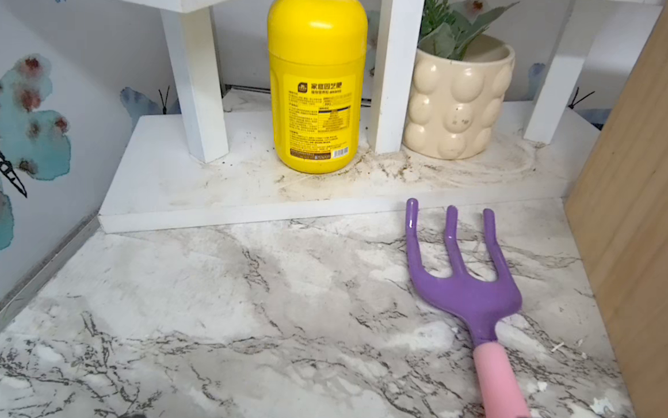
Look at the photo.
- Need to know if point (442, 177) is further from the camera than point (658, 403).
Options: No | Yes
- Yes
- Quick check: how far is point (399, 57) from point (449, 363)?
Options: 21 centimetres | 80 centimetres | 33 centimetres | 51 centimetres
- 21 centimetres
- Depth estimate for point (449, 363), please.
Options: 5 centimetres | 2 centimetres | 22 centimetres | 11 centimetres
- 22 centimetres
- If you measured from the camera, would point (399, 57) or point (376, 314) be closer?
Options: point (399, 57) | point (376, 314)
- point (376, 314)
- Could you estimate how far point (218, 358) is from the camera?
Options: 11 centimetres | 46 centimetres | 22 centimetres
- 22 centimetres
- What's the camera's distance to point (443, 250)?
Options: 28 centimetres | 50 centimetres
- 28 centimetres
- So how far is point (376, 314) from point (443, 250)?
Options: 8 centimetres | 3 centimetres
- 8 centimetres
